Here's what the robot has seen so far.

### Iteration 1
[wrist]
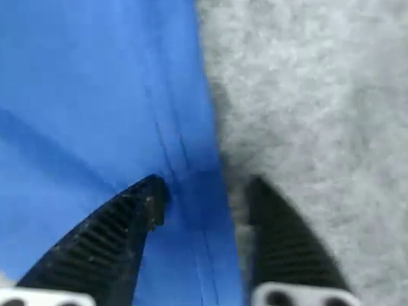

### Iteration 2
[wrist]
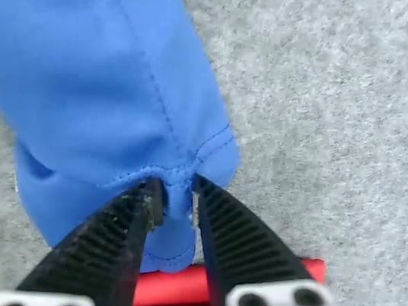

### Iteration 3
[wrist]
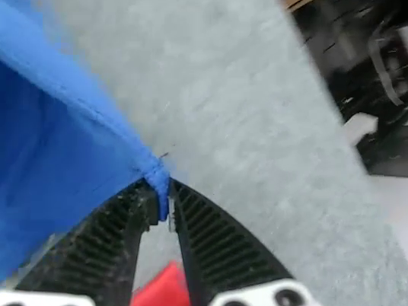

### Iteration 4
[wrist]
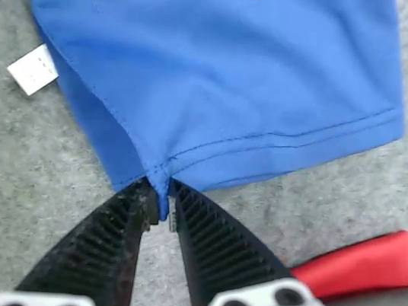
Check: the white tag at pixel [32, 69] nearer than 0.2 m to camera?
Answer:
Yes.
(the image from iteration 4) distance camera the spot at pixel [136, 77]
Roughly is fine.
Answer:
0.14 m.
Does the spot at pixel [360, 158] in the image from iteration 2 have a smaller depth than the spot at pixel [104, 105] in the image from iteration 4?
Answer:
No.
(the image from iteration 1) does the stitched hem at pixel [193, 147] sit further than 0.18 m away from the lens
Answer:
No.
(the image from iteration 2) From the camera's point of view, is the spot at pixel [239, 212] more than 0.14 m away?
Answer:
No.
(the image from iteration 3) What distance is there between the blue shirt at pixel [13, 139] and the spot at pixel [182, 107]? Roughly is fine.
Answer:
0.13 m.
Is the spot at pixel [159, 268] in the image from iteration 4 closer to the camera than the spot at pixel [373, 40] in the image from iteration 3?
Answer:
Yes.
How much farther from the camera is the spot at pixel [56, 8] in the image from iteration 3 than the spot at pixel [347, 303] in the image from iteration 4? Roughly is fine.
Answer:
0.04 m.
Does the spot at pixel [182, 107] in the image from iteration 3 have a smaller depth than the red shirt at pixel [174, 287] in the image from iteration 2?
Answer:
No.
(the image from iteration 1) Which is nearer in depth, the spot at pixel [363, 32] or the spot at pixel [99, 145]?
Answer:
The spot at pixel [363, 32].
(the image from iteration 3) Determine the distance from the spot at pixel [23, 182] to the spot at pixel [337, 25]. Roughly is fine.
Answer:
1.31 m.
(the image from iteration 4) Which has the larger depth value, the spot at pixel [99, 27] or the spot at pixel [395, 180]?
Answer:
The spot at pixel [395, 180].
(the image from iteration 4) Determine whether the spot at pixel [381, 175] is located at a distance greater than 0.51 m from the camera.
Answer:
No.
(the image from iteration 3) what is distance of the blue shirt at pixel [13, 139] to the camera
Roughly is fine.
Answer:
0.21 m.
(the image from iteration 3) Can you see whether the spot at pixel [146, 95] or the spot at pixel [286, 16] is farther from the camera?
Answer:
The spot at pixel [286, 16].
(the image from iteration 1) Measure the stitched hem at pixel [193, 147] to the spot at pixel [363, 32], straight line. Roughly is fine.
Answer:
0.06 m.
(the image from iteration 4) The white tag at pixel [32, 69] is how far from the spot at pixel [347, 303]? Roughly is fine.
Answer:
0.20 m.
